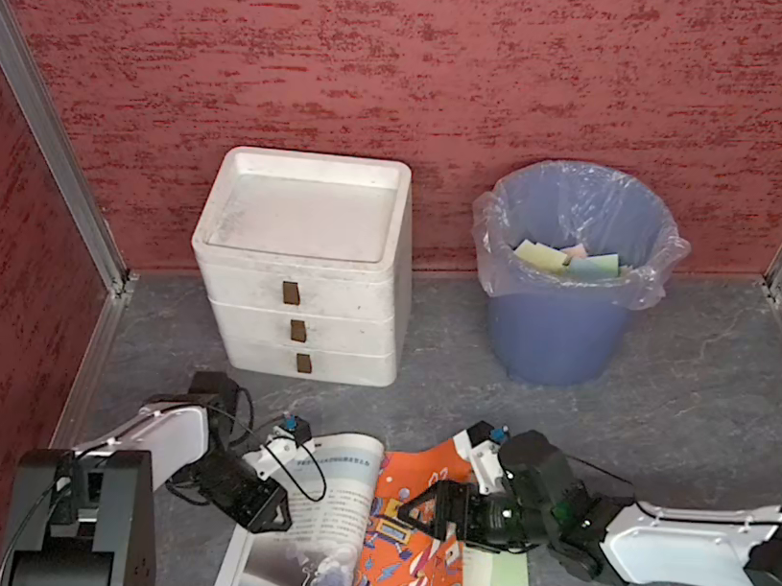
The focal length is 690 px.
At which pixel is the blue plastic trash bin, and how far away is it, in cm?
(566, 284), 84.5 cm
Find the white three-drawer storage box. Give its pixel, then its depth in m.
(309, 274), 0.908 m
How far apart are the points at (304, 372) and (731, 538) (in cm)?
67.9
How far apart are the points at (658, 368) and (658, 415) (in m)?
0.091
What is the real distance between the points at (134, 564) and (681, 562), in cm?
43.6
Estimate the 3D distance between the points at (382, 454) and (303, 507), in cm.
13.4
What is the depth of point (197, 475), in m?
0.778
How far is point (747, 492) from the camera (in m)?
0.975
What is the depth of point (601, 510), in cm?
70.3
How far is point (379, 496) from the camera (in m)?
0.954
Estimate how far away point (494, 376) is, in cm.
109.8
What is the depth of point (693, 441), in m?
1.028
